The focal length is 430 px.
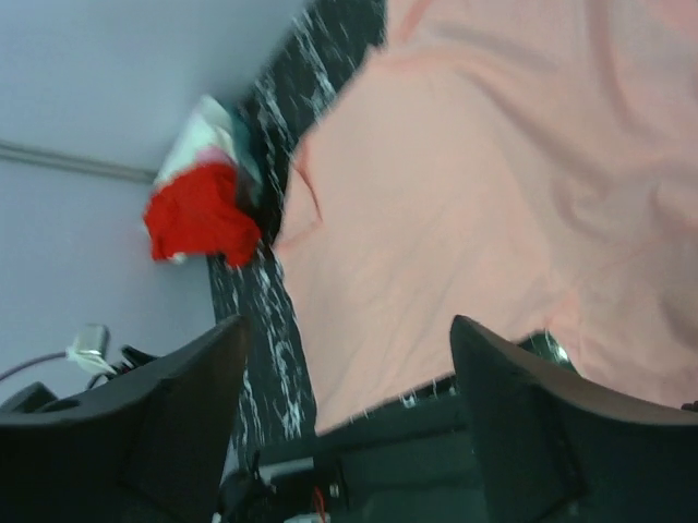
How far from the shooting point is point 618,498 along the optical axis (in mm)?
60

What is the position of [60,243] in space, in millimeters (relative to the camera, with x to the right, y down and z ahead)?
(-611, -47, 882)

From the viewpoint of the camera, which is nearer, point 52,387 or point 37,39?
point 37,39

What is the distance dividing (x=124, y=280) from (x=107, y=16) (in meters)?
0.51

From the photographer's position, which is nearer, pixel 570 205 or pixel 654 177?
pixel 654 177

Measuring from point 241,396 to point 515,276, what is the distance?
2.085 ft

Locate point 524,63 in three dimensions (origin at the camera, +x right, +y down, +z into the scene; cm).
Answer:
(17.9, -21.3, 44.5)

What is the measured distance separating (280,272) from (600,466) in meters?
0.74

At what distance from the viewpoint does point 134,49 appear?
0.76 m

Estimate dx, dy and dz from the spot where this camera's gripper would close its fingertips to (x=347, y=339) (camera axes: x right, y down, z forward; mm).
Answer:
(-7, 89, 485)

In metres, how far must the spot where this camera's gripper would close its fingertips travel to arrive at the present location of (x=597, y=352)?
0.32

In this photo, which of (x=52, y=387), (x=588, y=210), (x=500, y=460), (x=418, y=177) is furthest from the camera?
(x=52, y=387)

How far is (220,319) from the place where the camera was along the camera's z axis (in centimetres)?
96.3

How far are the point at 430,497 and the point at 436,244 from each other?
30.4cm

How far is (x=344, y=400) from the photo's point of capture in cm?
63.4

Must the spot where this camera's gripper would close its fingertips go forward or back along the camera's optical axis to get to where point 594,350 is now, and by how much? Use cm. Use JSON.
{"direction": "forward", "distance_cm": 22.9}

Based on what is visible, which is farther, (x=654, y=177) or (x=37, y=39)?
(x=37, y=39)

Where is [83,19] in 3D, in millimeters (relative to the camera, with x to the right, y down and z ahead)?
(-436, -400, 683)

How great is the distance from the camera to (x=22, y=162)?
2.930 ft

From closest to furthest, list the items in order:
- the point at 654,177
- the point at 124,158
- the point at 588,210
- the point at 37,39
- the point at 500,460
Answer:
the point at 500,460 → the point at 654,177 → the point at 588,210 → the point at 37,39 → the point at 124,158

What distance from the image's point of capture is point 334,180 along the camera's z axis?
67.3 cm

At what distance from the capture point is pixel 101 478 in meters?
0.06

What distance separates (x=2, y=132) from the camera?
0.84 meters

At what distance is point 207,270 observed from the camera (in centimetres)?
106.6

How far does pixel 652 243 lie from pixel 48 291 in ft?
3.22

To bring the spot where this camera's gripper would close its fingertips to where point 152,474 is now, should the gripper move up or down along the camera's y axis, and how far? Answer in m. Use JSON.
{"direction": "down", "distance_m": 0.019}

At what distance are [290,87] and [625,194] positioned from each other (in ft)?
1.99
